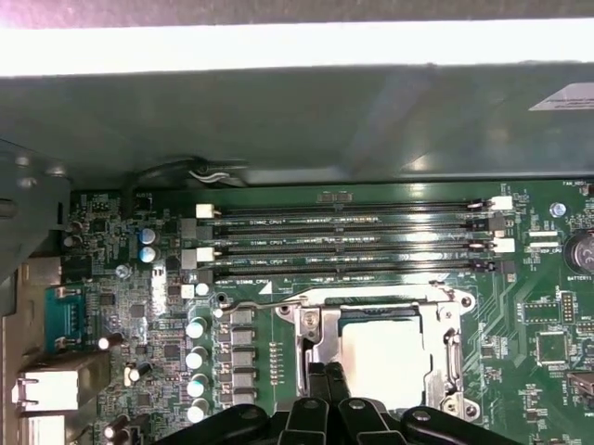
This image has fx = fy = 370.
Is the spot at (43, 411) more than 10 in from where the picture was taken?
nope
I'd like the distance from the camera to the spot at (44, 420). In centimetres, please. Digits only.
15.6
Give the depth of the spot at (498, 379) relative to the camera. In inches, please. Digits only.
7.4
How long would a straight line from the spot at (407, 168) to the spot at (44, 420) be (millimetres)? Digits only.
194
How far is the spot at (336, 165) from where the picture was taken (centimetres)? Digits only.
16.8
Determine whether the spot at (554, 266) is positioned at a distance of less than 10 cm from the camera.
nope
